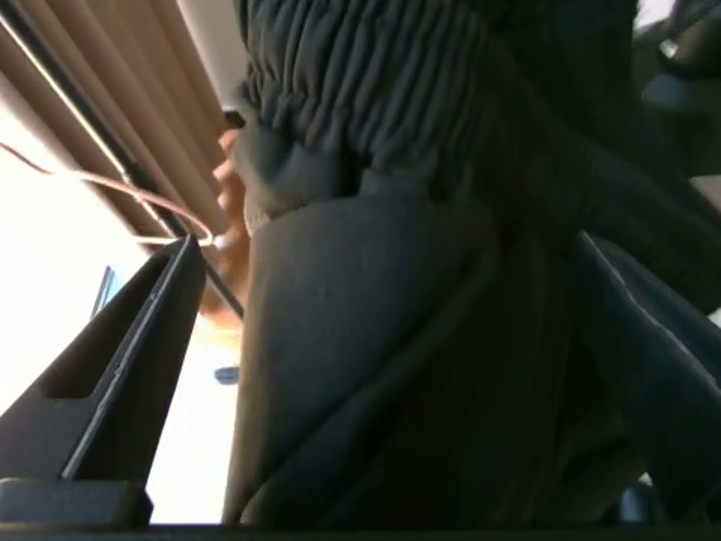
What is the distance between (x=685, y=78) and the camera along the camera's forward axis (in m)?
0.482

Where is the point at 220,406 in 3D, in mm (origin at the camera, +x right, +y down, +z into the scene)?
(-375, 361, 1283)

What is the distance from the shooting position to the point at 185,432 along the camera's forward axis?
1.260 m

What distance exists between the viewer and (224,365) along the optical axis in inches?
52.80

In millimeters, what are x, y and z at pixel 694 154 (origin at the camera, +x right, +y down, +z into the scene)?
(310, -108, 454)

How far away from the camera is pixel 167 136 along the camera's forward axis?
130.4 cm

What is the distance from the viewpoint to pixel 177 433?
1257 mm

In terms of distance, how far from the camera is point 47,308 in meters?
1.279

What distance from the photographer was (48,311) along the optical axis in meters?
1.285

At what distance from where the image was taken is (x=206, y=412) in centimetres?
127.9

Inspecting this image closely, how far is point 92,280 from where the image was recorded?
139.3 cm

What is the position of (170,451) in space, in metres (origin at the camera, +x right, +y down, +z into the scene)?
(-0.486, 0.462, 1.225)
